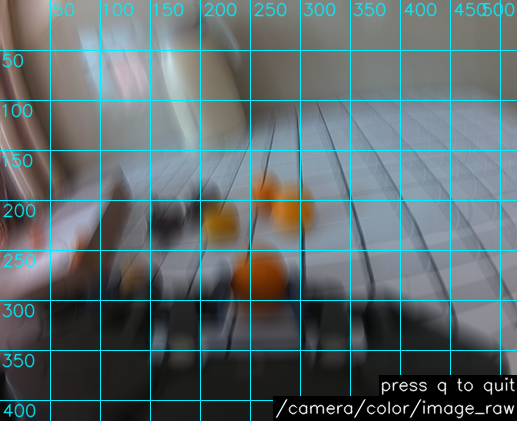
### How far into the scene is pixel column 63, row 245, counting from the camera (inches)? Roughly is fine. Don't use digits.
thirteen inches

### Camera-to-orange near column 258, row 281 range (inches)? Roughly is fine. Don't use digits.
five inches

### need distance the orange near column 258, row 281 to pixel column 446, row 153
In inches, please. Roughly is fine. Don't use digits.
eleven inches

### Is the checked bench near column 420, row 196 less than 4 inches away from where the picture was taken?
nope

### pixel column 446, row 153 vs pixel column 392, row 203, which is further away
pixel column 446, row 153

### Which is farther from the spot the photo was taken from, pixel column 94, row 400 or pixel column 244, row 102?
pixel column 244, row 102

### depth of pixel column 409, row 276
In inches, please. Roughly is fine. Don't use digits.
six inches

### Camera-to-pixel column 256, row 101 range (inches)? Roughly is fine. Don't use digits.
twenty-one inches

